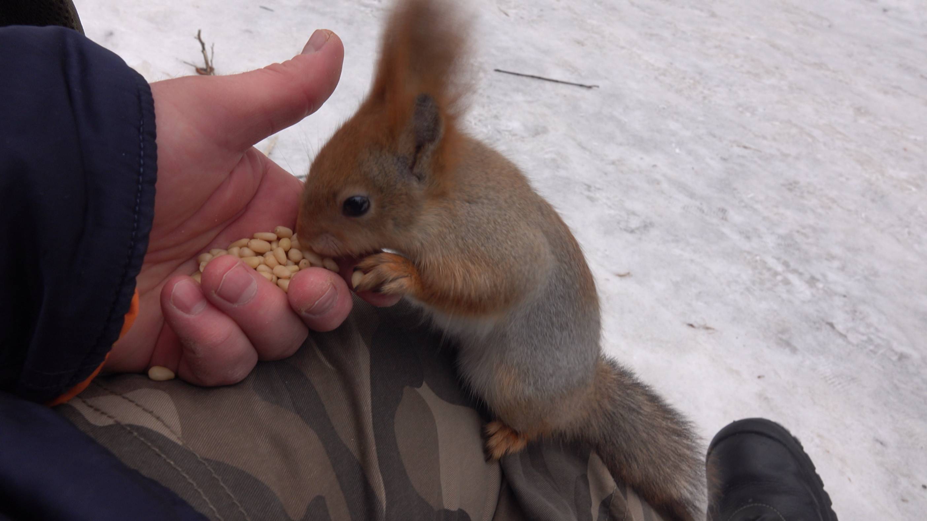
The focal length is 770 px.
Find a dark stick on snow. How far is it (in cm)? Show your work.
Position in the image: (547, 78)
Opposite edges: (493, 69), (597, 88)
Size in pixels = √((597 − 493)² + (88 − 69)²) = 106 px
Actual size ≈ 8.5 cm
Distance = focal length × actual size / size in pixels = 770 × 8.5 / 106 = 61.7 cm
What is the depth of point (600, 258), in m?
0.472
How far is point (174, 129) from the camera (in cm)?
25.6
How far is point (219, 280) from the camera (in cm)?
24.0
